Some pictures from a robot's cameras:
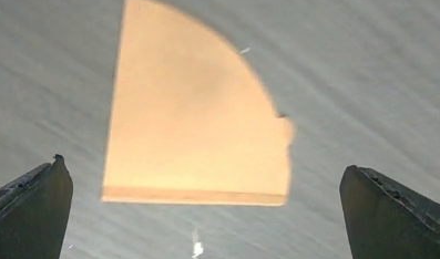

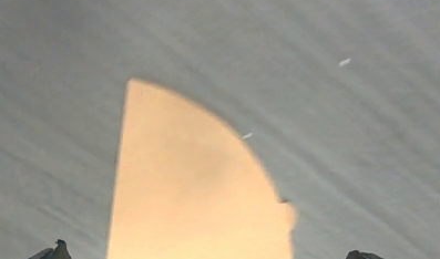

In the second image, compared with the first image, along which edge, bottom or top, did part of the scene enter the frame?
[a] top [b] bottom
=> [a]
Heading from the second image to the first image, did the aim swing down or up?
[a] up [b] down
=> [b]
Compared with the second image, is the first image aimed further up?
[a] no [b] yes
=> [a]
